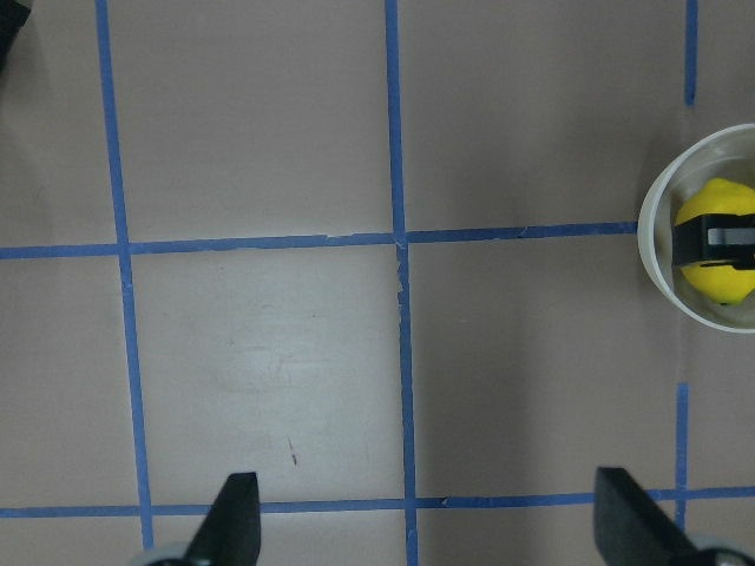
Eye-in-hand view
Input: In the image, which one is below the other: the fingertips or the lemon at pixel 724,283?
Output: The fingertips appear below the lemon at pixel 724,283 in the image.
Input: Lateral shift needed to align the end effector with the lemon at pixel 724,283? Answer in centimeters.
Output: Probably 24.6 cm right.
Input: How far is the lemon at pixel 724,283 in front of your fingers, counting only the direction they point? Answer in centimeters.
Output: About 26.0 cm.
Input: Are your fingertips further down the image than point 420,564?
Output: No.
